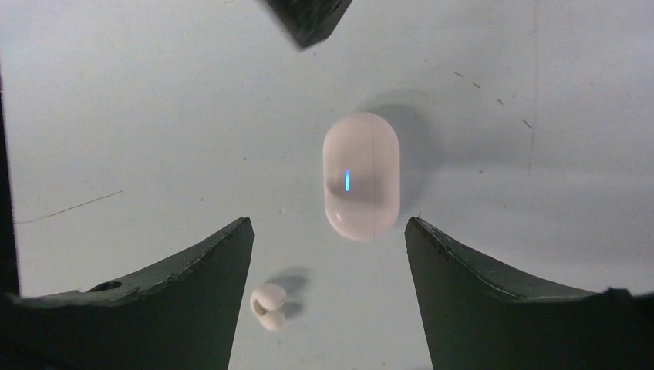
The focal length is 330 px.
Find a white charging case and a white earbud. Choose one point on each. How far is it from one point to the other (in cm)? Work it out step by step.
White charging case: at (361, 176), depth ≈ 18.7 cm
White earbud: at (269, 306), depth ≈ 19.2 cm
Gap across the image ≈ 9.2 cm
Depth gap = 19.2 − 18.7 = 0.5 cm
Distance = √(gap across the image² + depth gap²) = √(9.2² + 0.5²) = 9.2 cm
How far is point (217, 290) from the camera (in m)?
0.103
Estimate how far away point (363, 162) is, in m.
0.186
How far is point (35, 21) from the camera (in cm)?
18.9
